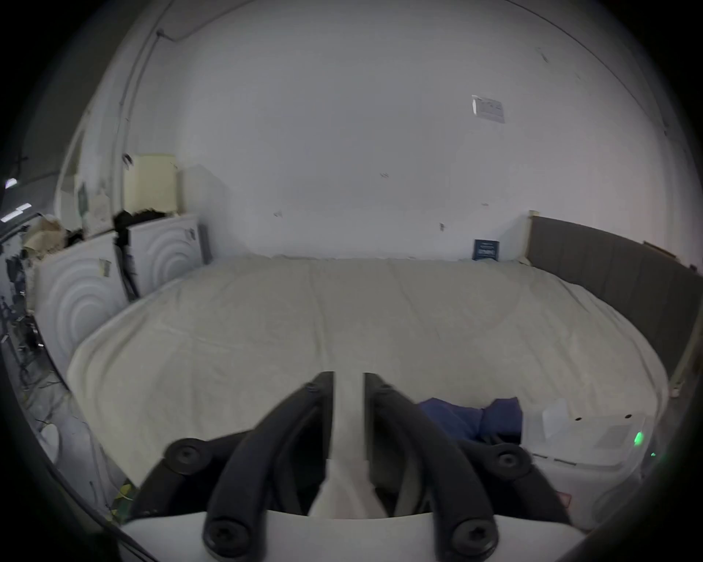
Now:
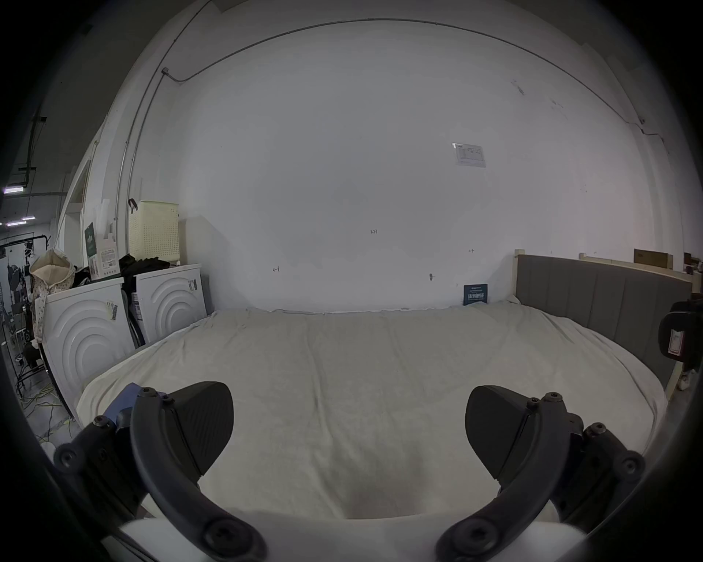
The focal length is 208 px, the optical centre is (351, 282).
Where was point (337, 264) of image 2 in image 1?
[342, 208]
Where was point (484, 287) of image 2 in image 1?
[496, 244]
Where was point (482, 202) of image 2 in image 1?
[498, 158]
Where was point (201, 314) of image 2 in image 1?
[198, 263]
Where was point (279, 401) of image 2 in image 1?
[276, 344]
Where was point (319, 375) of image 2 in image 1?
[322, 317]
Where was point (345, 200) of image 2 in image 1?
[353, 142]
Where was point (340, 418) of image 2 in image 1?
[346, 363]
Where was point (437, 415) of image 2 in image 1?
[455, 365]
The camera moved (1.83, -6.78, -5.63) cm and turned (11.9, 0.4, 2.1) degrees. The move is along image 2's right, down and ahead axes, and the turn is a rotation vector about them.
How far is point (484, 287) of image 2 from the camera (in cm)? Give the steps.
In image 1: (496, 244)
Lens distortion: too large to triangulate
Depth ≈ 117.2 cm
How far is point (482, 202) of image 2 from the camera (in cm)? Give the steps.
In image 1: (498, 158)
Lens distortion: too large to triangulate
Depth ≈ 109.7 cm
